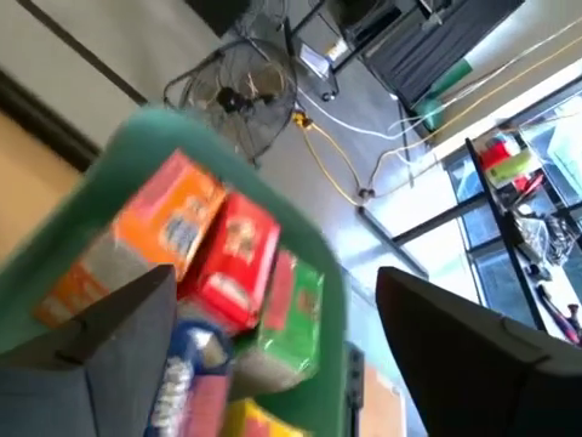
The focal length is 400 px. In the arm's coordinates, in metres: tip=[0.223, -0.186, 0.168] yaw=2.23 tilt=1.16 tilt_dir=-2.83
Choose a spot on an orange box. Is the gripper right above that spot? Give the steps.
Orange box: pixel (154, 231)
Spot straight below the gripper: (54, 412)
Error right in the image ≈ -0.011 m (as if seen from straight overhead; perspective puts the point's pixel right of the landing spot)
Error up in the image ≈ 0.055 m
Image right, in the arm's axes = (cos(yaw), sin(yaw)) = (cos(2.23), sin(2.23)) = (-0.612, 0.790)
Image up, in the arm's axes = (-sin(yaw), cos(yaw)) = (-0.790, -0.612)
Move = error right × image right + error up × image up = -0.011 × (-0.612, 0.790) + 0.055 × (-0.790, -0.612) = (-0.037, -0.042) m
New position = tip + move = (0.223, -0.186) + (-0.037, -0.042) = (0.186, -0.228) m
Distance to move = √((-0.037)² + (-0.042)²) = 0.056 m
Lined up (within 0.02 m)? 0.056 ≥ 0.02, so no
